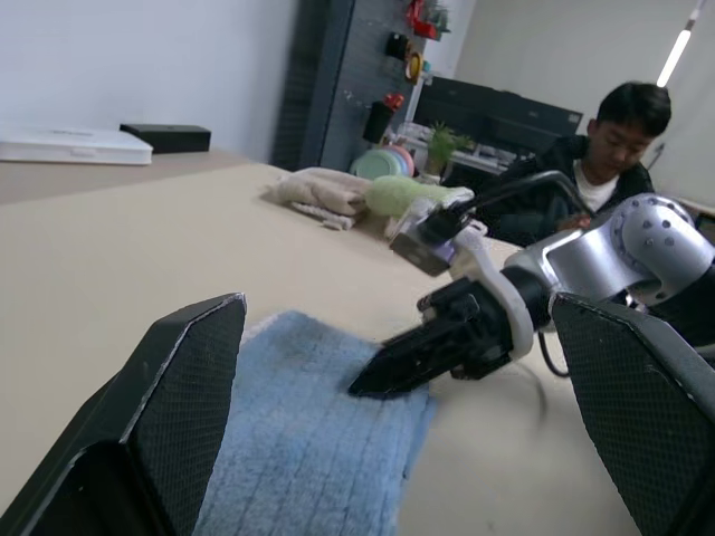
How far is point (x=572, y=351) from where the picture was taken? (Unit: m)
0.092 m
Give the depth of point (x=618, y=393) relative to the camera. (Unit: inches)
3.0 in
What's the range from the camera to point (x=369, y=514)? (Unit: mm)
171 mm
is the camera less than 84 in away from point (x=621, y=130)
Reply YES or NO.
YES
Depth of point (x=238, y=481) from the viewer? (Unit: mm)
170 mm
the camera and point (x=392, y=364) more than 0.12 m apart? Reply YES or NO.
YES
